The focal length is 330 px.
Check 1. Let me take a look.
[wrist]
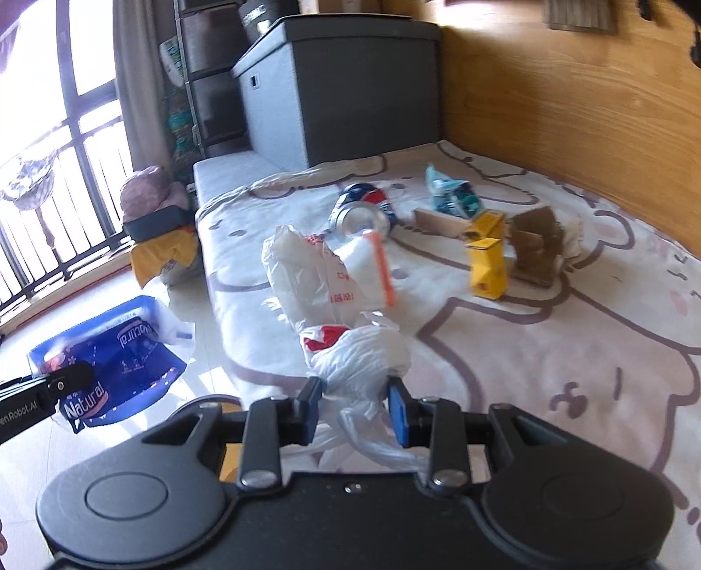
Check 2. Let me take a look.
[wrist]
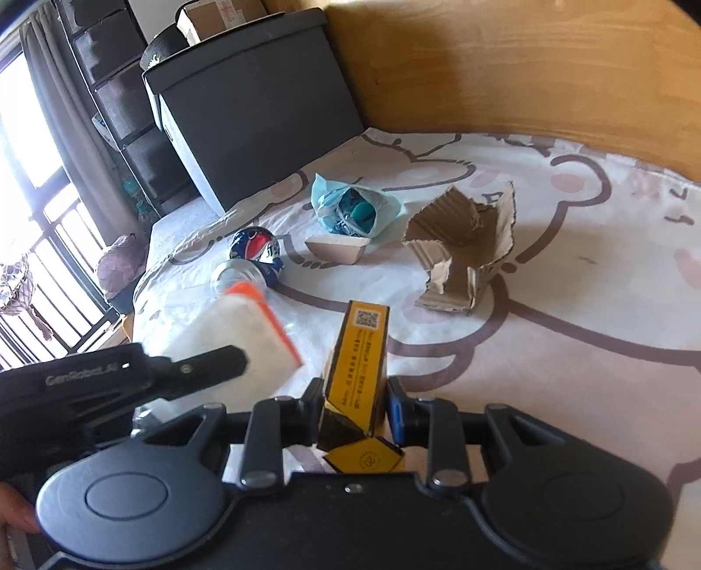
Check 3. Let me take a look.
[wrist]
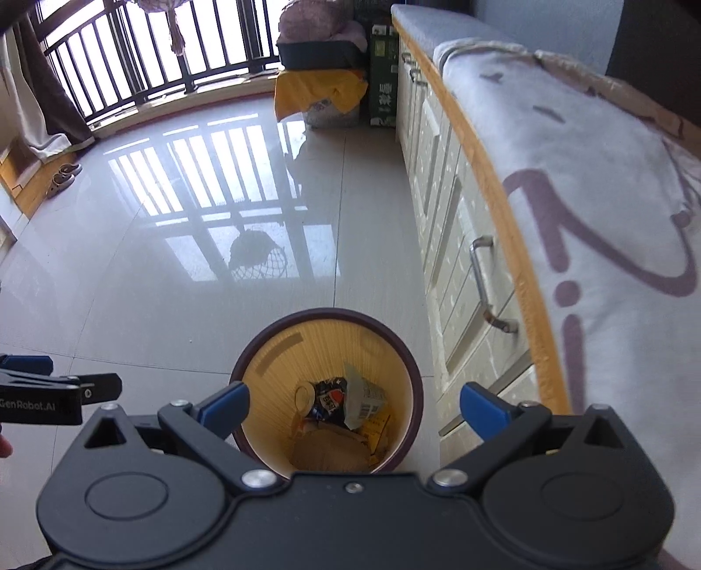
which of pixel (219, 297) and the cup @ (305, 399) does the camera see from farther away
pixel (219, 297)
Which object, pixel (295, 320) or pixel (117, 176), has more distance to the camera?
pixel (117, 176)
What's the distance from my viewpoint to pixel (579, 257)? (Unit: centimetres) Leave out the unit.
11.9
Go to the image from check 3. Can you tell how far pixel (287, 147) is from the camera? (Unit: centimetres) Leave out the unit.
113.8
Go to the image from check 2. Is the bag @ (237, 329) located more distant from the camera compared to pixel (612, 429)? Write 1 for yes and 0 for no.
1
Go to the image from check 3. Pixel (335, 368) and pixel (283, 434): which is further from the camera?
pixel (335, 368)
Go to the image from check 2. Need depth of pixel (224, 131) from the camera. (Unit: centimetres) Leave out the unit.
49.1
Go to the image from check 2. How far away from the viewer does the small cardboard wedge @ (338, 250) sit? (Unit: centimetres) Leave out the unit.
32.1
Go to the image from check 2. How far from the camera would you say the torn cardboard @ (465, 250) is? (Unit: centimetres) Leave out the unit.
24.1
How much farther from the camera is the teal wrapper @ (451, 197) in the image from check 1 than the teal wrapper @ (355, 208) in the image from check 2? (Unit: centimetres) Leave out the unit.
8.3
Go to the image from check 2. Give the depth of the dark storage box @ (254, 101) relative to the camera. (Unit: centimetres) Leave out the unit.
49.4
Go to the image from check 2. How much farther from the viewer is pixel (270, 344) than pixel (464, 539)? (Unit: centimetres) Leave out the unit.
14.9
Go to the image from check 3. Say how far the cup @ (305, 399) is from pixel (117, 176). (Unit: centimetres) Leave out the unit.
148.7
